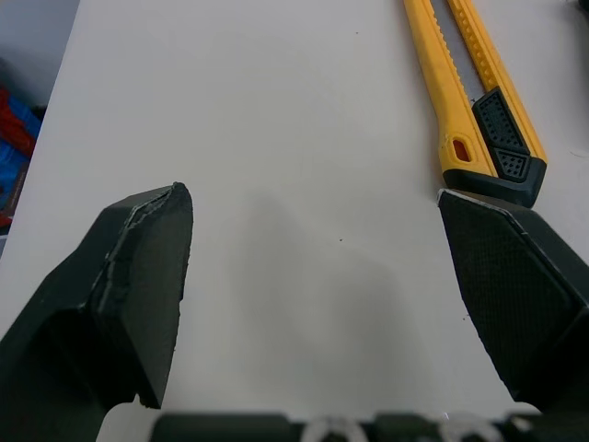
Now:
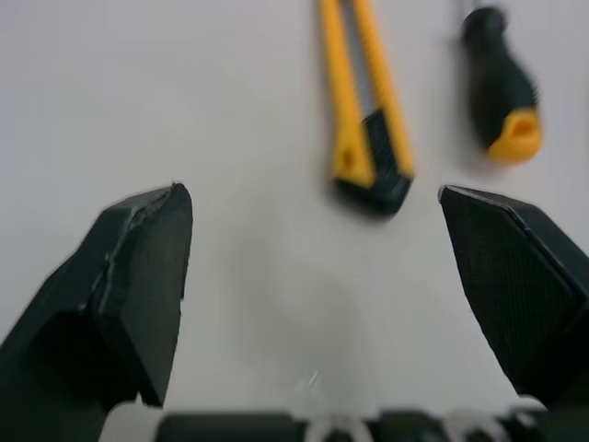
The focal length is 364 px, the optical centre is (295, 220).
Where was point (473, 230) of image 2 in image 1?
on the gripper
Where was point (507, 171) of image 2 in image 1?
out of view
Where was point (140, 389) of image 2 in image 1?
on the gripper
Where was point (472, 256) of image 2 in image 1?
on the gripper
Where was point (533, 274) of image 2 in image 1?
on the gripper
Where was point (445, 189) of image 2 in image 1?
on the gripper
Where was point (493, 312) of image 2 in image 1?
on the gripper
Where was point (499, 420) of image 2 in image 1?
on the gripper
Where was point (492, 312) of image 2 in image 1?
on the gripper
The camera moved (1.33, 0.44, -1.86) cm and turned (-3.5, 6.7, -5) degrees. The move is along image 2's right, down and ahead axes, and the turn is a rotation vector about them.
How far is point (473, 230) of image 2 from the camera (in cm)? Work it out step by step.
Match in image 1: it moves with the camera, so can't triangulate
Estimated depth ≈ 8.2 cm
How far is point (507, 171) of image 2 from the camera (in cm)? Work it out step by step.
Match in image 1: out of view, so can't triangulate
Estimated depth ≈ 15.1 cm
